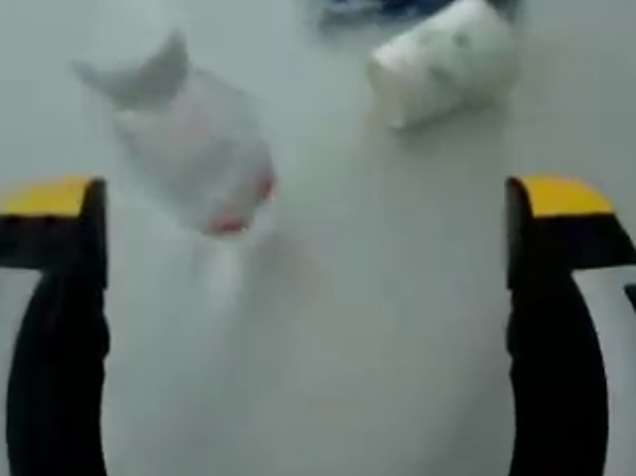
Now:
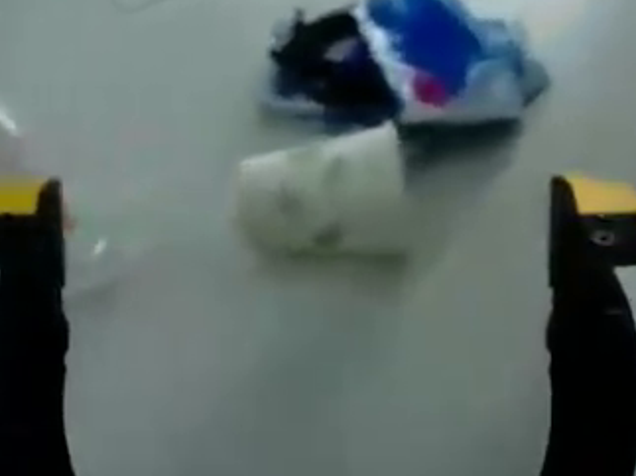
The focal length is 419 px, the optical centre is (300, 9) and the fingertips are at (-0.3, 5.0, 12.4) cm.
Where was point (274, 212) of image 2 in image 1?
[427, 85]
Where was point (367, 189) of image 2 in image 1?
[492, 48]
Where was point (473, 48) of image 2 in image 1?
out of view
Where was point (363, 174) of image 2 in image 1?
[484, 37]
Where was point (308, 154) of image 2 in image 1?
[429, 33]
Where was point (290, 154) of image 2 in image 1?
[412, 38]
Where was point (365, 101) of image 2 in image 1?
out of view
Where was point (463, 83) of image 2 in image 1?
out of view
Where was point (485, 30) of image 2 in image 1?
out of view
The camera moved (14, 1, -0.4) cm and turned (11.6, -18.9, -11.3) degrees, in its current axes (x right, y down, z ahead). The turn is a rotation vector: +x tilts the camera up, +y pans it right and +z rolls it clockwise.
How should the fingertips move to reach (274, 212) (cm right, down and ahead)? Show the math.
Same point in image 1: (427, 85)
Lens distortion: large, but it has little effect on this depth
Corrected for the turn = (427, 85) rotated by (-11.6, 18.9, 11.3) degrees = (585, 247)
Disparity in x = 585 − 274 = 311 px
Pixels from centre = 585 − 300 = 285 px
Depth = (focal length × move right − pixels from centre × move ahead) ÷ disparity = (419 × 14 − 285 × (-0.4)) ÷ 311 = (5866 − (-114)) ÷ 311 = 5980 ÷ 311 = 19.2 cm
Right of the camera ≈ -1.3 cm
Down from the camera ≈ 10.2 cm
From the fingertips = (right, down, depth) − fingertips = (-1.3, 10.2, 19.2) − (-0.3, 5.0, 12.4) = (-1.0, 5.2, 6.8) cm
Between the fingers? no
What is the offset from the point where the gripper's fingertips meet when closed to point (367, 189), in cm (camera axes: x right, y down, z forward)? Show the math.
Same point in image 1: (492, 48)
Lens distortion: large, but it has little effect on this depth
Corrected for the turn = (492, 48) rotated by (-11.6, 18.9, 11.3) degrees = (690, 225)
Disparity in x = 690 − 367 = 323 px
Pixels from centre = 690 − 300 = 390 px
Depth = (focal length × move right − pixels from centre × move ahead) ÷ disparity = (419 × 14 − 390 × (-0.4)) ÷ 323 = (5866 − (-156)) ÷ 323 = 6022 ÷ 323 = 18.6 cm
Right of the camera ≈ 3.2 cm
Down from the camera ≈ 8.7 cm
From the fingertips = (right, down, depth) − fingertips = (3.2, 8.7, 18.6) − (-0.3, 5.0, 12.4) = (3.5, 3.7, 6.2) cm
Between the fingers? no
